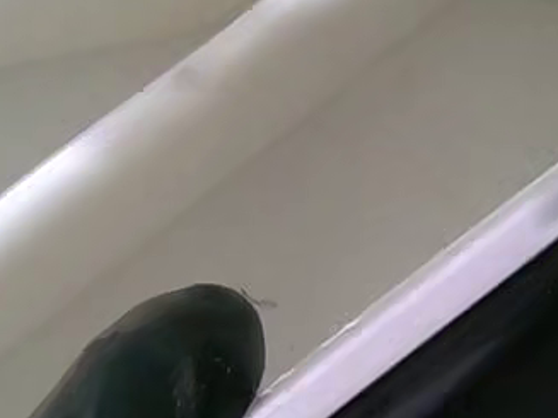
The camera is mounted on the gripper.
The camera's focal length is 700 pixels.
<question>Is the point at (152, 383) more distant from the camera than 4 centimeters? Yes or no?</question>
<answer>Yes.</answer>
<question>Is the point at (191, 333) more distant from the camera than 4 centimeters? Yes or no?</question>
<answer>Yes.</answer>
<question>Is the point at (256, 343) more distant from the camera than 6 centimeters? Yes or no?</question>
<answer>Yes.</answer>
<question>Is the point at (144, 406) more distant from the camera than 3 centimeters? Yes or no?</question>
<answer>Yes.</answer>
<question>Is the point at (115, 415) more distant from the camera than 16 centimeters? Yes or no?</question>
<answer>No.</answer>
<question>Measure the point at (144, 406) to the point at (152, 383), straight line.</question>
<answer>0.3 centimeters.</answer>
